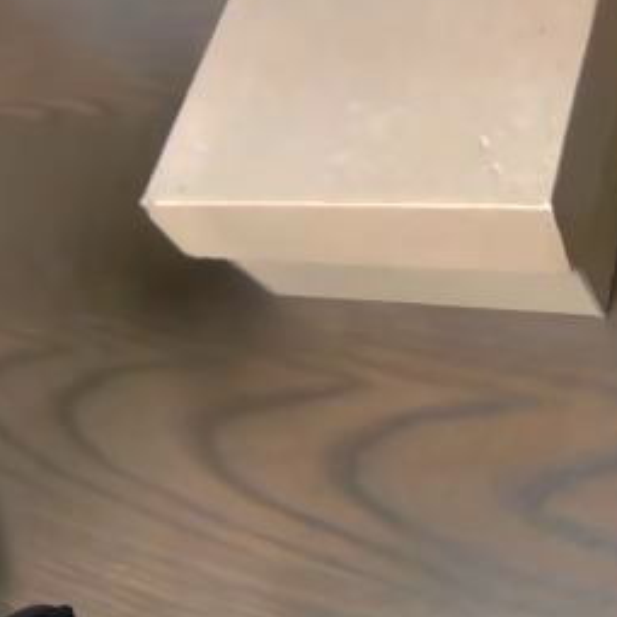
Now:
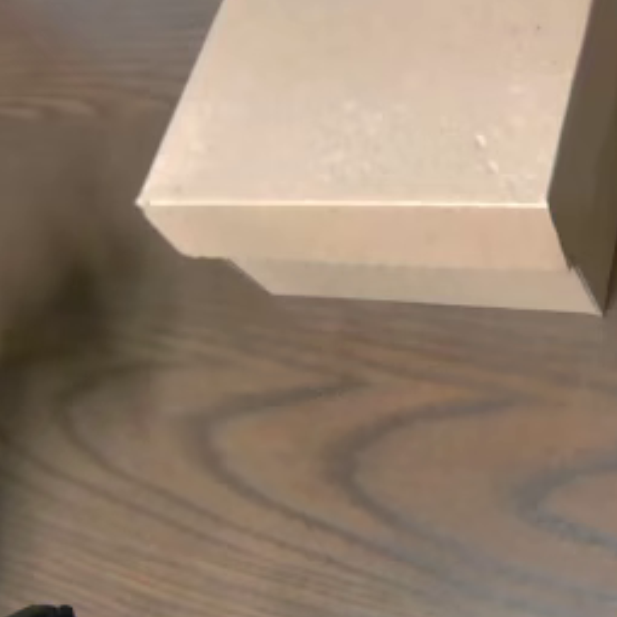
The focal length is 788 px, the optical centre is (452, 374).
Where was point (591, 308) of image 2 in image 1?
[594, 310]
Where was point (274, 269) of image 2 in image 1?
[278, 270]
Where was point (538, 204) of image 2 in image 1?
[542, 206]
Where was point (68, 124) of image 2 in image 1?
[73, 124]
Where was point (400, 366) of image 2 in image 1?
[403, 367]
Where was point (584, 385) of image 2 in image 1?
[586, 387]
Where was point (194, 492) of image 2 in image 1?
[197, 492]
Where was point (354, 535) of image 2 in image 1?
[356, 536]
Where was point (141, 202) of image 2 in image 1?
[145, 201]
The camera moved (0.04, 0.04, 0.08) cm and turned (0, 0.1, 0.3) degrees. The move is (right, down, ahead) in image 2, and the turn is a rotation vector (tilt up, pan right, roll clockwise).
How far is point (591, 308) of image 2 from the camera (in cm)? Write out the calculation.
Same point in image 1: (594, 310)
Lens distortion: small
Corrected for the turn = (594, 310) rotated by (0, -0.1, -0.3) degrees = (592, 309)
Parallax in x = 592 - 591 = 1 px, too small to triangulate
Depth ~ 36.2 cm
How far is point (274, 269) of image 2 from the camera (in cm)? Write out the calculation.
Same point in image 1: (278, 270)
Lens distortion: small
Corrected for the turn = (278, 270) rotated by (0, -0.1, -0.3) degrees = (276, 271)
Parallax in x = 276 - 274 = 2 px, too small to triangulate
Depth ~ 40.5 cm
